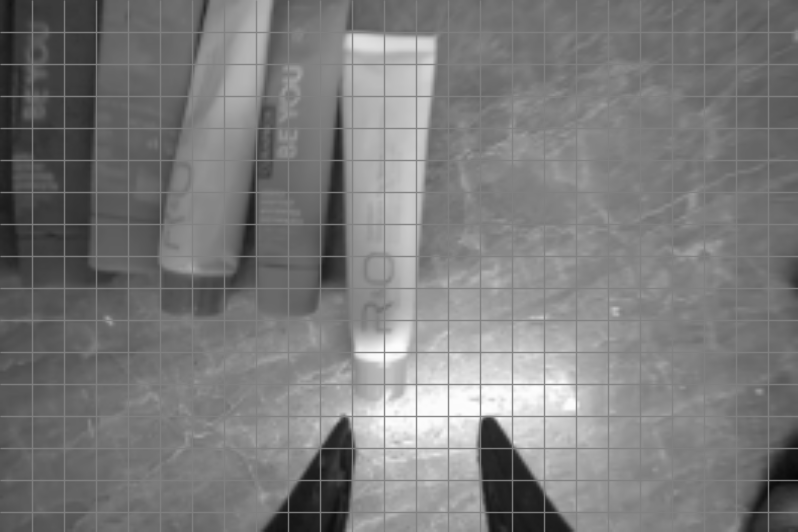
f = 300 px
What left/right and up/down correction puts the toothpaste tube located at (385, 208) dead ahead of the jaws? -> Getting the TCP in line with the toothpaste tube located at (385, 208) takes 0.016 metres left and 0.044 metres up.
